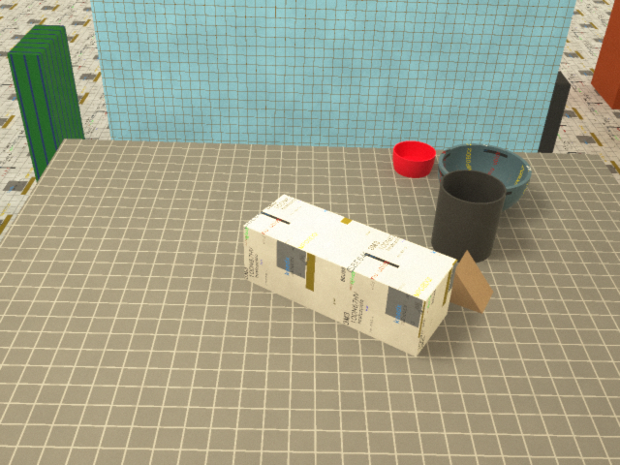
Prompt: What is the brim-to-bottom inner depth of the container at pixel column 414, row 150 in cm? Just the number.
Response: 2.3

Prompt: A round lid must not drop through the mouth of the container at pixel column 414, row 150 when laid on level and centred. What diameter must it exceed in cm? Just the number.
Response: 5.7

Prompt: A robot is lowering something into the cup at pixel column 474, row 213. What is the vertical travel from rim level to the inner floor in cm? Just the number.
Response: 7.8

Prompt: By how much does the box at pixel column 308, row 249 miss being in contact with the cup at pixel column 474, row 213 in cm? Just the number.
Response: 9.1

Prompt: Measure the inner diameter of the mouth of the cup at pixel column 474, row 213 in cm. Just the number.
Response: 7.1

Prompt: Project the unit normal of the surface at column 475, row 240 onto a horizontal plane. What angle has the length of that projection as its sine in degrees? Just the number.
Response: 89

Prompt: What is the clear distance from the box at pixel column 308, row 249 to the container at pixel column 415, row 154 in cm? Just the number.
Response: 23.2

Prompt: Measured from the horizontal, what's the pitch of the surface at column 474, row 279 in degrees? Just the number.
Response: 49

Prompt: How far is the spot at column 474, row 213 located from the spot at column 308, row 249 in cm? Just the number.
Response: 20.3

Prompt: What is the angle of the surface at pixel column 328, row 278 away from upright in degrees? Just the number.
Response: 0

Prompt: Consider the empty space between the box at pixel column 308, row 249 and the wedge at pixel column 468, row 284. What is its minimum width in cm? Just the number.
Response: 2.1

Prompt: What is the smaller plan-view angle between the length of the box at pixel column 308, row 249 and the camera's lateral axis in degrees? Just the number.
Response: 33

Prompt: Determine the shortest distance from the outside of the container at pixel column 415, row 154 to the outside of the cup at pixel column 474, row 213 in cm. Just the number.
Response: 11.9

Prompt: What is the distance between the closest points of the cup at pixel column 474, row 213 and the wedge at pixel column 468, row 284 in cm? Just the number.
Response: 3.3

